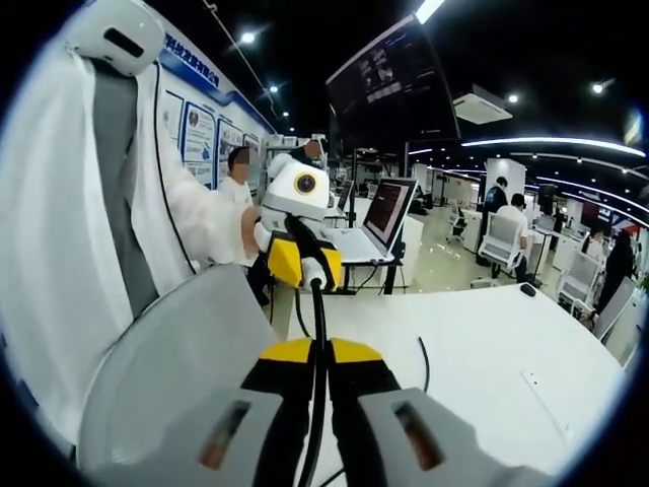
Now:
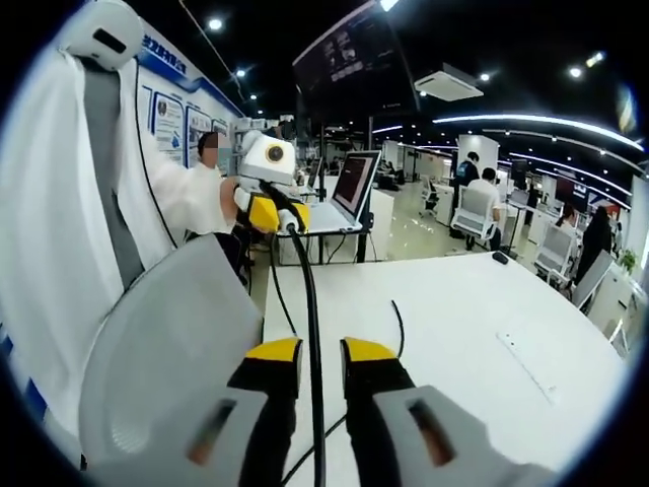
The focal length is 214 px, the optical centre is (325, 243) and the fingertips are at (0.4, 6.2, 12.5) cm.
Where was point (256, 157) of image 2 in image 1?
[283, 186]
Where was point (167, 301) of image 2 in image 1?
[181, 329]
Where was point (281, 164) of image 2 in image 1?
[311, 196]
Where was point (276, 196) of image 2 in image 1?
[302, 236]
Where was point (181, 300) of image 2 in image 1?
[195, 329]
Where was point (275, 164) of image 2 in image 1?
[305, 196]
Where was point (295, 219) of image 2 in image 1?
[322, 272]
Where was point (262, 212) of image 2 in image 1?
[282, 261]
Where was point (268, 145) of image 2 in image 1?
[298, 173]
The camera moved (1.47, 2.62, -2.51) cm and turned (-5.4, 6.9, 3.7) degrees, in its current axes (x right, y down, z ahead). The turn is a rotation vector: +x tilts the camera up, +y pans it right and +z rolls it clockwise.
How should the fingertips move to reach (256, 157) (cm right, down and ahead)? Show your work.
Same point in image 1: (283, 186)
Lens distortion: small
Without the rotation = (283, 186) rotated by (5.4, -6.9, -3.7) degrees = (249, 165)
Parallax in y = 165 - 157 = 8 px, too small to triangulate
Estimated depth ~ 23.8 cm
Right of the camera ~ -8.6 cm
Down from the camera ~ -10.5 cm
From the fingertips = (right, down, depth) - fingertips = (-8.6, -10.5, 23.8) - (0.4, 6.2, 12.5) = (-9.0, -16.7, 11.3) cm
Between the fingers? no
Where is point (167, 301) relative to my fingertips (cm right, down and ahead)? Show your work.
Same point in image 1: (181, 329)
Lens distortion: too large to triangulate
Estimated depth ~ 23.7 cm
Right of the camera ~ -22.7 cm
Down from the camera ~ 8.4 cm
From the fingertips = (right, down, depth) - fingertips = (-22.7, 8.4, 23.7) - (0.4, 6.2, 12.5) = (-23.1, 2.2, 11.2) cm
Between the fingers? no
